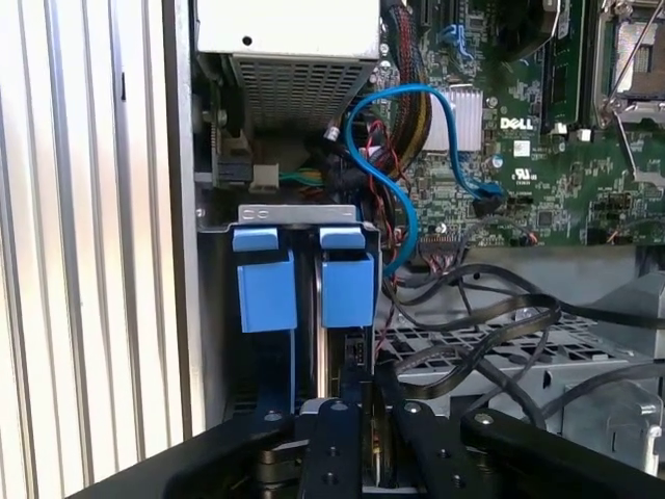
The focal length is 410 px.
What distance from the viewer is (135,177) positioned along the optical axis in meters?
0.29

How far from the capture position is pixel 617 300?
273mm

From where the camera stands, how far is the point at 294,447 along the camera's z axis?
101 mm

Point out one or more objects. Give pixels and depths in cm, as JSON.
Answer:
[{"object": "disk", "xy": [345, 292], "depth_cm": 15.9}]

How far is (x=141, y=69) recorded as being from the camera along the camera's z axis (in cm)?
28.5

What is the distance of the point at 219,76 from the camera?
6.24 inches

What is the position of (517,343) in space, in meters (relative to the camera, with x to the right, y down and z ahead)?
(0.127, 0.060, 0.279)

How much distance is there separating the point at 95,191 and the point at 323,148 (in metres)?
0.17

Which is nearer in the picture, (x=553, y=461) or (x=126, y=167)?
(x=553, y=461)

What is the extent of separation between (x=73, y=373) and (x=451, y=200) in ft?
1.00

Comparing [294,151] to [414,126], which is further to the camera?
[294,151]

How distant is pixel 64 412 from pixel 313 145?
0.864 feet

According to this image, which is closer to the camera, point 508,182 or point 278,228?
point 278,228

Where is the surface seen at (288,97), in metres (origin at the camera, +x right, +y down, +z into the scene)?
(-0.020, -0.073, 0.189)

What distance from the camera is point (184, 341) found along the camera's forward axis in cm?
14.4

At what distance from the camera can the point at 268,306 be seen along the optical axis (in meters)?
0.16

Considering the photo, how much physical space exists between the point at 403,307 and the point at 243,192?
0.17m

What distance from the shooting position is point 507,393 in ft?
0.77
